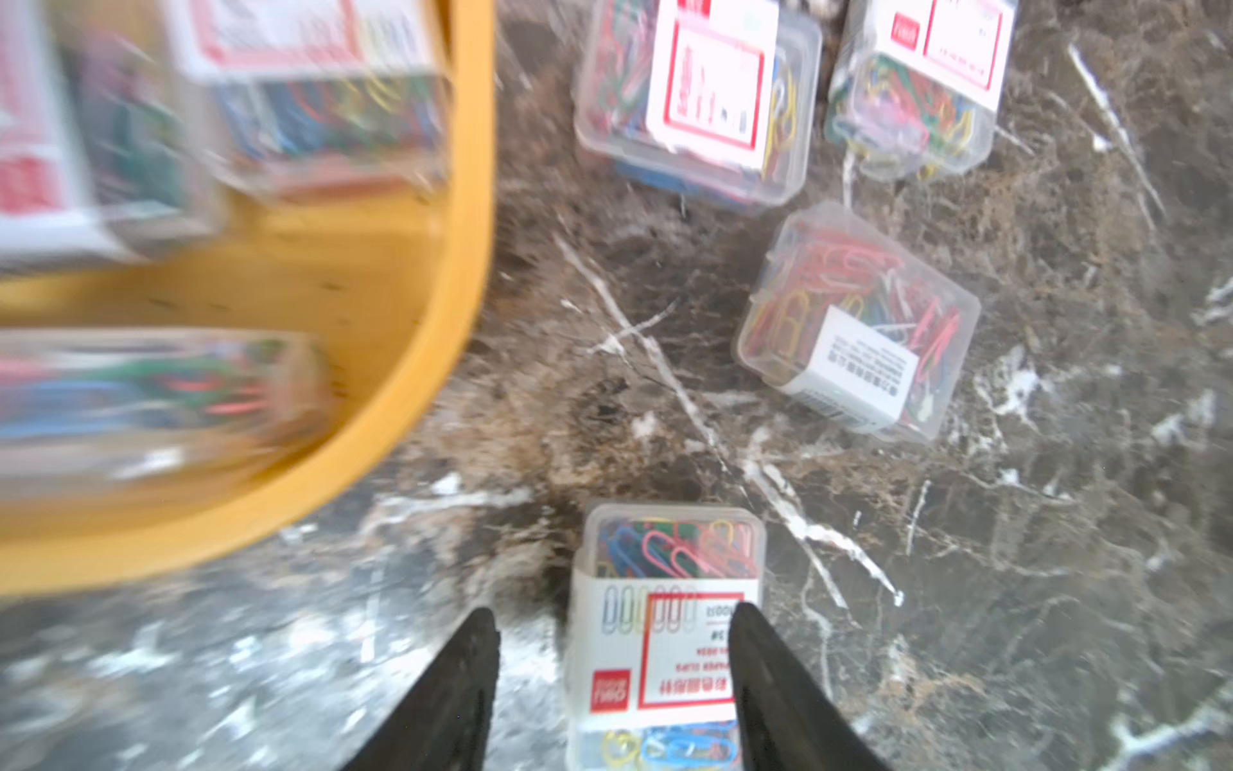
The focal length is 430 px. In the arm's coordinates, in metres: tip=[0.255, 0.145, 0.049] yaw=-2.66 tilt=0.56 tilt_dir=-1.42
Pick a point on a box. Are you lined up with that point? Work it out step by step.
Box: at (666, 601)
Spot straight below the gripper: (603, 596)
Gap right in the image ≈ 0.017 m
Gap up in the image ≈ -0.003 m
Image right, in the arm's axes = (cos(yaw), sin(yaw)) = (cos(-2.66), sin(-2.66)) = (-0.886, -0.463)
Image up, in the arm's axes = (-sin(yaw), cos(yaw)) = (0.463, -0.886)
Move = gap right · image right + gap up · image up = 0.017 · (-0.886, -0.463) + (-0.003) · (0.463, -0.886) = (-0.016, -0.005) m
Goal = tip + move = (0.255, 0.145) + (-0.016, -0.005) = (0.239, 0.140) m
Length of the move = √((-0.016)² + (-0.005)²) = 0.017 m
Lined up (within 0.02 m)? 0.017 < 0.02, so yes
